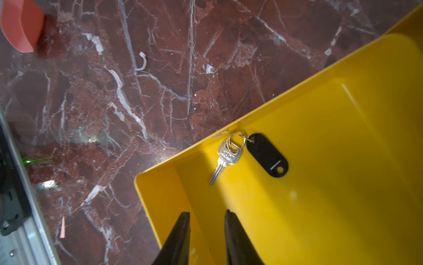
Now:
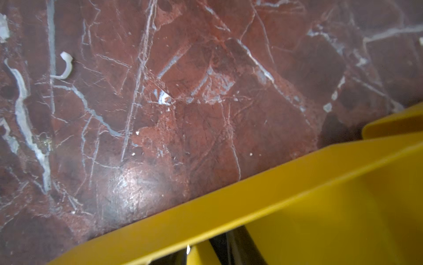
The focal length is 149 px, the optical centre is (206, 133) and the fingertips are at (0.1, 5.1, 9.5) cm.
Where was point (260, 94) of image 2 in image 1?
[276, 52]
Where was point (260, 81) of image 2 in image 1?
[276, 43]
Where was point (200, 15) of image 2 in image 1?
[227, 4]
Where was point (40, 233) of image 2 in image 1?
[147, 163]
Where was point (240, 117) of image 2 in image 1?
[263, 71]
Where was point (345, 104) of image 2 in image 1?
[342, 46]
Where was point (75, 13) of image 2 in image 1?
[141, 24]
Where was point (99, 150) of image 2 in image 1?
[173, 110]
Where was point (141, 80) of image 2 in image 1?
[192, 60]
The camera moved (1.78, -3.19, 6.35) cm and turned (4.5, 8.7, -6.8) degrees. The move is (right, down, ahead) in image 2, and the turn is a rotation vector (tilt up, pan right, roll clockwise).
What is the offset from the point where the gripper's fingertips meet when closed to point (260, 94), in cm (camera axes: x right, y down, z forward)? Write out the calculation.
Same point in image 1: (276, 52)
Lens distortion: small, but non-square pixels can throw off triangulation
Depth ≈ 11.1 cm
Right of the camera ≈ 4.0 cm
Down from the camera ≈ -2.7 cm
From the fingertips = (right, down, depth) - fingertips = (4.0, -2.7, 11.1) - (0.1, 5.1, 9.5) = (3.9, -7.8, 1.6) cm
Between the fingers? no
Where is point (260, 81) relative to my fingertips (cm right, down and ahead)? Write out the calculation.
Same point in image 1: (276, 43)
Lens distortion: small, but non-square pixels can throw off triangulation
Depth ≈ 11.2 cm
Right of the camera ≈ 4.1 cm
Down from the camera ≈ -3.7 cm
From the fingertips = (right, down, depth) - fingertips = (4.1, -3.7, 11.2) - (0.1, 5.1, 9.5) = (4.0, -8.8, 1.7) cm
Between the fingers? no
